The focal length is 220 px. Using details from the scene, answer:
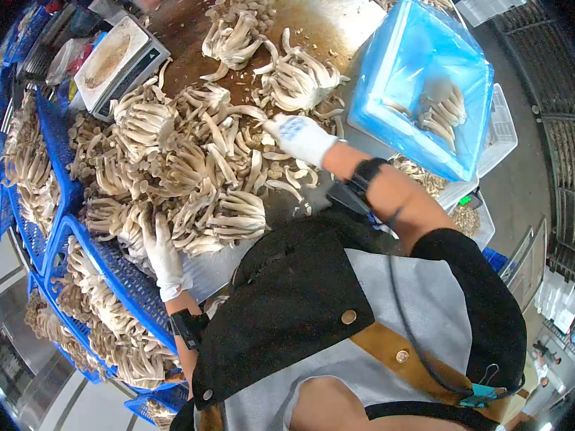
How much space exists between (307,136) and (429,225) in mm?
238

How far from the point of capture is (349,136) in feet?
1.89

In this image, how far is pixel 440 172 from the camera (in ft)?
1.37

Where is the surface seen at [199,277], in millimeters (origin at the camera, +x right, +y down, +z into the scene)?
(-247, 173, 570)

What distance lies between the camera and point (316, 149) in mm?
352

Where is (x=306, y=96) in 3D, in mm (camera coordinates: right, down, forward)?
(38, -238, 394)

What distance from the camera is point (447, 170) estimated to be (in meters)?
0.39

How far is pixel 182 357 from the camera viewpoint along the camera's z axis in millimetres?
325

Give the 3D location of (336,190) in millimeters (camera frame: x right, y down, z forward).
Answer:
(77, -40, 341)

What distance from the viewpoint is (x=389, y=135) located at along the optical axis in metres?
0.37

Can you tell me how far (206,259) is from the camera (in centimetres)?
56.1

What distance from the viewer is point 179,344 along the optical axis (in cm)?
32.1

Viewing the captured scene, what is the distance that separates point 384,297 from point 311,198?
367mm

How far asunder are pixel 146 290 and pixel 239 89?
60.9 cm

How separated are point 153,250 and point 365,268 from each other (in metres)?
0.34

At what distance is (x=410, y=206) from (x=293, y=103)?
0.982 feet

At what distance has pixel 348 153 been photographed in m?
0.34

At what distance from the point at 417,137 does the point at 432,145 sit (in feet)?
0.14
